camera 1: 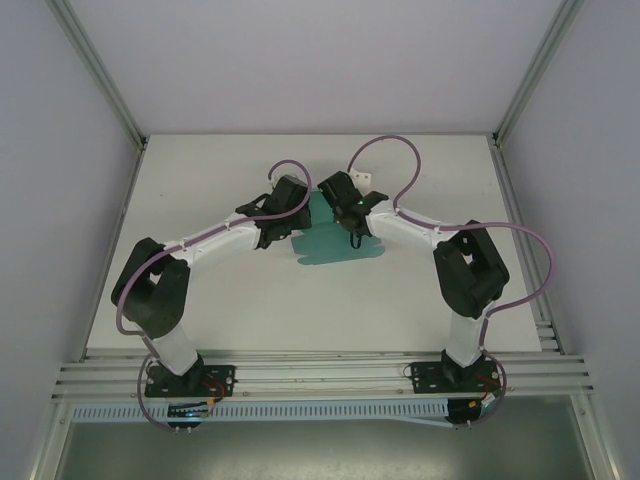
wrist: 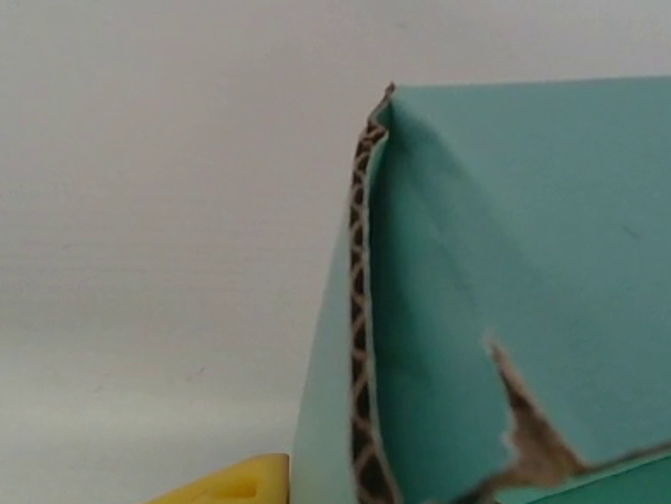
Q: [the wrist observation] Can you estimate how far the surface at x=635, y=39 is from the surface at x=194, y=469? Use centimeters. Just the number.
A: 23.1
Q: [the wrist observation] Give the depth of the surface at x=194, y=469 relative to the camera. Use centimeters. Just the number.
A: 19.1
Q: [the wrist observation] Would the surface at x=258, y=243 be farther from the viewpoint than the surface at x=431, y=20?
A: no
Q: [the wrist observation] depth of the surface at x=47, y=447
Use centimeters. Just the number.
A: 18.1
